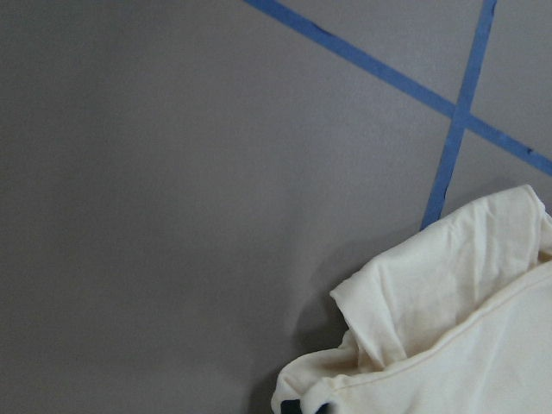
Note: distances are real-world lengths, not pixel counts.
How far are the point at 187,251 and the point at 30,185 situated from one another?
0.076 m

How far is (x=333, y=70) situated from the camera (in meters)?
0.226

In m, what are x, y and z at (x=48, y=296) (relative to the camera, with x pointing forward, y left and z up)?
(0.179, 0.102, -0.039)

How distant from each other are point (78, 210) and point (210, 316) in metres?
0.079

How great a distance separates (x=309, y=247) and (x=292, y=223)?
0.015 meters

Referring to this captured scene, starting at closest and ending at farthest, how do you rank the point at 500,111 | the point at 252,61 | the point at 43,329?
1. the point at 43,329
2. the point at 252,61
3. the point at 500,111

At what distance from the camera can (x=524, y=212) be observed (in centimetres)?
23.2

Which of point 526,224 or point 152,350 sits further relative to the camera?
point 526,224

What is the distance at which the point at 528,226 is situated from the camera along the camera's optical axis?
23.1 centimetres

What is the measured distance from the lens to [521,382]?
0.229 meters

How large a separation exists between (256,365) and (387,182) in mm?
121

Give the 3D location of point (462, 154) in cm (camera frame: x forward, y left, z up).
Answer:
(24.2, -11.2, 3.3)

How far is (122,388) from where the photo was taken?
18.3 centimetres

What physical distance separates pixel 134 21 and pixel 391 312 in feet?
0.646

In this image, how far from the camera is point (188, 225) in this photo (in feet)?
0.649

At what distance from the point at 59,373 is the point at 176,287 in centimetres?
6.2

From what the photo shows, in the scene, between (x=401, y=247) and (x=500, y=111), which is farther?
(x=500, y=111)

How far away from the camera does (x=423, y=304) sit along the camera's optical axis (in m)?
0.214

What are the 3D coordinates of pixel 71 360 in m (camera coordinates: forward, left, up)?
(0.179, 0.092, -0.068)

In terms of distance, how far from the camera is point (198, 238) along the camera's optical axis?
19.8cm

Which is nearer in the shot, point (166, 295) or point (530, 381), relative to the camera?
point (166, 295)

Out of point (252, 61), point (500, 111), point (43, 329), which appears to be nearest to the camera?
point (43, 329)

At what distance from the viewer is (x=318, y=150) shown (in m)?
0.219
